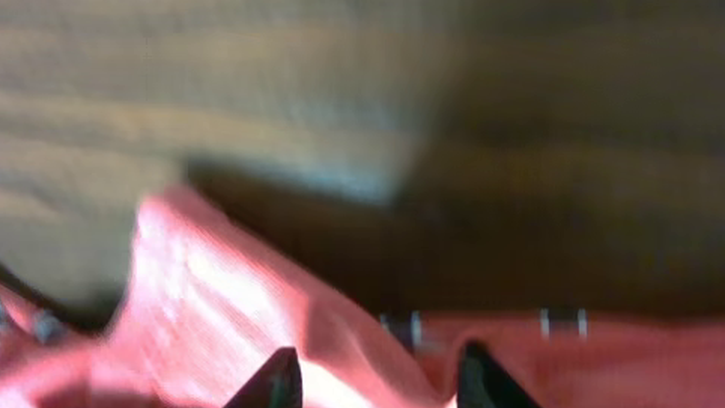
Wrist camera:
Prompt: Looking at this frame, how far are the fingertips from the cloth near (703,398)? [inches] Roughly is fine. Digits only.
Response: 3

